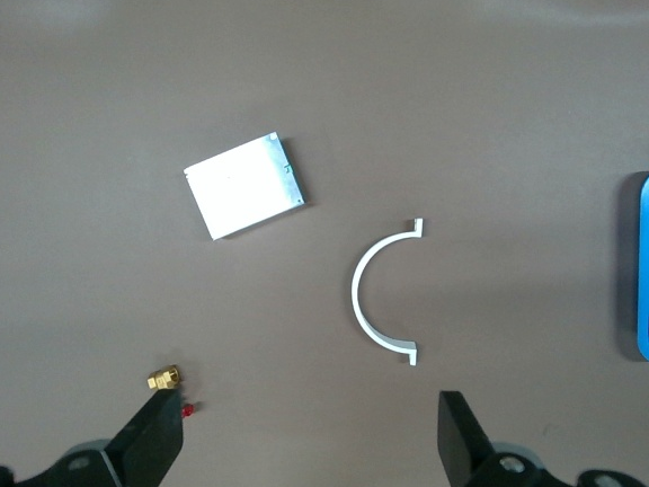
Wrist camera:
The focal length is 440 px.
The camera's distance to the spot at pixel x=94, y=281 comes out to 62.5 centimeters.
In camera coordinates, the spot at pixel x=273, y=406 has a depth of 62.8 centimeters.
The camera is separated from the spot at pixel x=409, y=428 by 62.1 centimeters.
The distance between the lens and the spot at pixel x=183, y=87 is 59.8 centimeters.
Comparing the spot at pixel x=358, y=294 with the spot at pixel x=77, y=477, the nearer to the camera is the spot at pixel x=77, y=477.
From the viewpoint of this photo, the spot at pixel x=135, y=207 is 61.4 centimeters away.
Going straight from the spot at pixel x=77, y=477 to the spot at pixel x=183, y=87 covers 58.0 centimeters.
